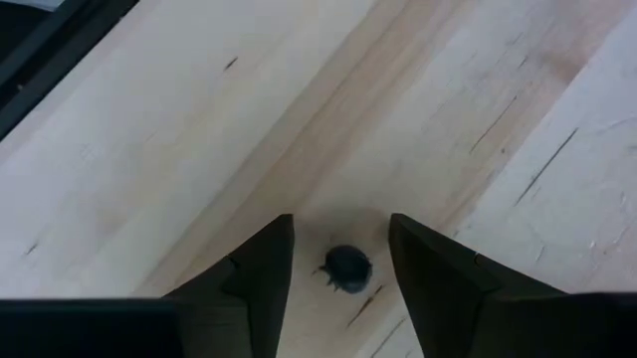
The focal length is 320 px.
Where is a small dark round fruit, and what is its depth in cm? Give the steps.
Location: (348, 265)
Edges: (325, 258), (368, 279)
Size in pixels = sqrt((368 - 325)^2 + (279 - 258)^2) = 48 px
Real size: about 1.5 cm
Depth = focal length * real size / size in pixels = 320 * 1.5 / 48 = 10.0 cm
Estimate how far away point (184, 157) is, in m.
0.105
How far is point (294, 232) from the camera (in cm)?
10.2
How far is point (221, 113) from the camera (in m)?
0.106
